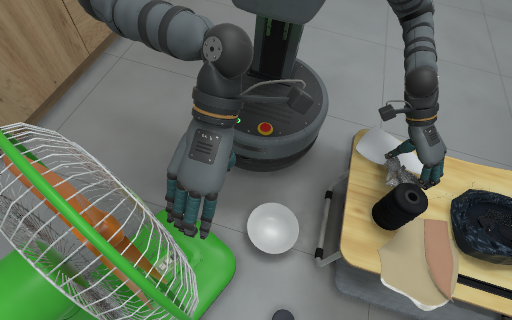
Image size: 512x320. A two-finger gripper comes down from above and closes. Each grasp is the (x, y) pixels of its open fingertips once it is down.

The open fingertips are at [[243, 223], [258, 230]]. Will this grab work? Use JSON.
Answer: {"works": true}

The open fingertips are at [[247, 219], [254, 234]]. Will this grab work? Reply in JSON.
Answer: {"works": false, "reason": "slips"}

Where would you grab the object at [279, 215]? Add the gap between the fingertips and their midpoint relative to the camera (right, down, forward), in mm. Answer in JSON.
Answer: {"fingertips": [[281, 234], [298, 242]], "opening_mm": 59, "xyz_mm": [108, 251, 894]}

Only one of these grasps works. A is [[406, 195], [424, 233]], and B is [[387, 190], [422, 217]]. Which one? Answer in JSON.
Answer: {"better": "B", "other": "finger_hits_object"}

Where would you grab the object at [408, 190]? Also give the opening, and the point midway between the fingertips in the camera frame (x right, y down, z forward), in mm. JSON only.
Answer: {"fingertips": [[389, 187], [420, 220]], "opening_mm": 90, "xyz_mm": [322, 94, 608]}

